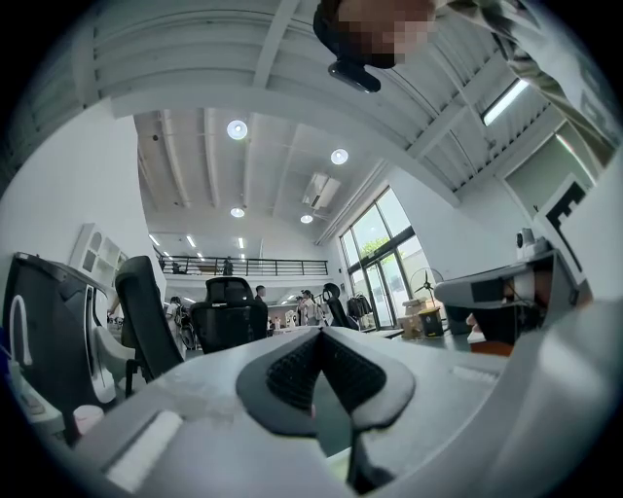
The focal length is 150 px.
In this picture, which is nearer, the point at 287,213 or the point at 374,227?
the point at 374,227

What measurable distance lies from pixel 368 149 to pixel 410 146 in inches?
29.06

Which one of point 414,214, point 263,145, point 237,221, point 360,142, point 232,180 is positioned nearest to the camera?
point 360,142

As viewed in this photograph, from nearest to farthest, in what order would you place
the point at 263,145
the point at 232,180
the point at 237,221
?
the point at 263,145 < the point at 232,180 < the point at 237,221

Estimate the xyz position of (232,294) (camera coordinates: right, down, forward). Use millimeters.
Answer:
(-465, 235, 751)

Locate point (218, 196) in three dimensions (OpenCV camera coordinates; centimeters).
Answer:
(-411.2, -240.6, 542.1)

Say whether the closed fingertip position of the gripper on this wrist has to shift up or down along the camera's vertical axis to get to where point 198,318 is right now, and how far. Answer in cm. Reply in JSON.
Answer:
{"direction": "down", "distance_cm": 33.2}

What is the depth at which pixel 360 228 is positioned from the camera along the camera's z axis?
5.55 metres

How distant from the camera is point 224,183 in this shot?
5006 mm

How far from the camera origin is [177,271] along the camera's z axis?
4.62m

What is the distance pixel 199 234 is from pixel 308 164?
520.7 cm

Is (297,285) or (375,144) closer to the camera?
(375,144)

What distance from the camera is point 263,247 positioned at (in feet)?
20.43

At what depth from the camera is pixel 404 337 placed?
2.67m

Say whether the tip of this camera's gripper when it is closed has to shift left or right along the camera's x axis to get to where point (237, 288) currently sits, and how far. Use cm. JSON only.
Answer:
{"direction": "left", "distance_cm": 45.7}

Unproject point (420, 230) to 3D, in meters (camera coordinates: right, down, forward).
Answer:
(2.513, -0.544, 3.028)

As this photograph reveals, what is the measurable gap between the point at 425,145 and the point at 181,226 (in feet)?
26.16

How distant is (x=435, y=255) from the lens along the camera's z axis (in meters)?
2.66

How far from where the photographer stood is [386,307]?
414.7 cm

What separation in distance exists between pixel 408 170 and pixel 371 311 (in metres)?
4.41

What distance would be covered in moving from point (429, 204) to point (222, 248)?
7.63 meters

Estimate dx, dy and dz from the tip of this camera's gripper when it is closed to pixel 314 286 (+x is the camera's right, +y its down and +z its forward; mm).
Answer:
(18, 1436, 6242)

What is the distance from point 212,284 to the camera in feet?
2.45

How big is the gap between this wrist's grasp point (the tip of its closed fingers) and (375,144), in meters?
1.70

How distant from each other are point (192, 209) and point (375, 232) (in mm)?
7693

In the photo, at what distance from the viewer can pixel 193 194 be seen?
4932 mm

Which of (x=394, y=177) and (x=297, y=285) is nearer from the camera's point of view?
(x=394, y=177)
